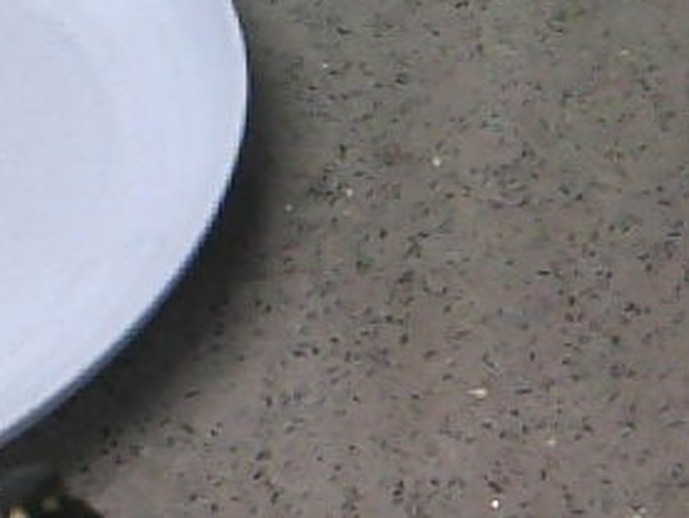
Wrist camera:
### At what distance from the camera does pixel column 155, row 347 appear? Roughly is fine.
30 cm

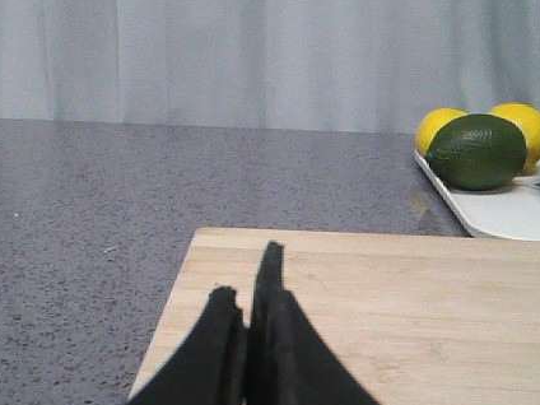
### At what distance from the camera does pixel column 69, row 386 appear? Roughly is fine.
28 cm

